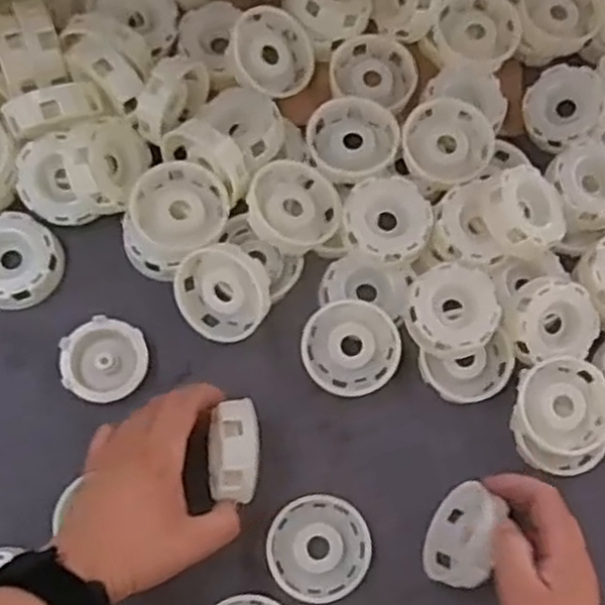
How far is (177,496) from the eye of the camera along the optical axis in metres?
0.43

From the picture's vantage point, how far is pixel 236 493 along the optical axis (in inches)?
18.21

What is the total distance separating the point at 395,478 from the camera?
0.52 meters

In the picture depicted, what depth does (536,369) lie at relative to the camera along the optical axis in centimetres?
52.2

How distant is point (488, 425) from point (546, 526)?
0.11 m

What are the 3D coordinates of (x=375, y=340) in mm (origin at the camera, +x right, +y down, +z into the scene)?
(51, 27, 529)

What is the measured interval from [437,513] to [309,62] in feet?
1.16

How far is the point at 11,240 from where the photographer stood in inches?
22.06

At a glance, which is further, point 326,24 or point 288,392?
point 326,24

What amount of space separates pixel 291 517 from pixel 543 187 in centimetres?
29.2

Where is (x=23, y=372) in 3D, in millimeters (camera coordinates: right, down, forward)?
(-194, 50, 548)

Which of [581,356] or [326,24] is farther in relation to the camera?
[326,24]

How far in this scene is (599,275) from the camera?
1.743 ft

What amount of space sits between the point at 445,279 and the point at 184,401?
19.8 cm

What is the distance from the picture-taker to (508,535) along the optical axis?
0.43 m

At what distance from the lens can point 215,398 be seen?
474 millimetres

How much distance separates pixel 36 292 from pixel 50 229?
0.160ft

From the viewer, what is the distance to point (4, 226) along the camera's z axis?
55.4cm

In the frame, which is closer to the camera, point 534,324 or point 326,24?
point 534,324

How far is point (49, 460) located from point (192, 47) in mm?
323

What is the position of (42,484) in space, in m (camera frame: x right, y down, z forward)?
(-0.174, 0.123, 0.523)
